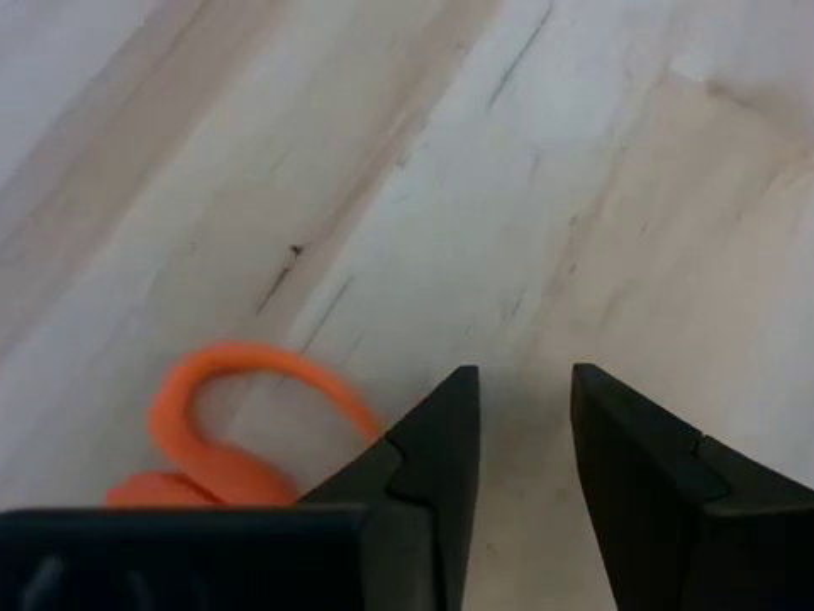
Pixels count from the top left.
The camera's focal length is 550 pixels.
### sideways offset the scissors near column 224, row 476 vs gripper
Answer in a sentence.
The off-center distance of the scissors near column 224, row 476 from the gripper centerline is 62 mm left.

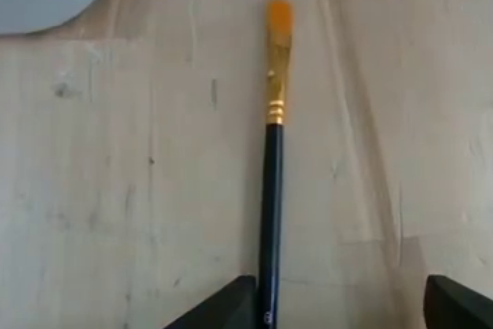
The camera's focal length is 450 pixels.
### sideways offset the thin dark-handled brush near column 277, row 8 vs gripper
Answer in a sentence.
The off-center distance of the thin dark-handled brush near column 277, row 8 from the gripper centerline is 18 mm left.

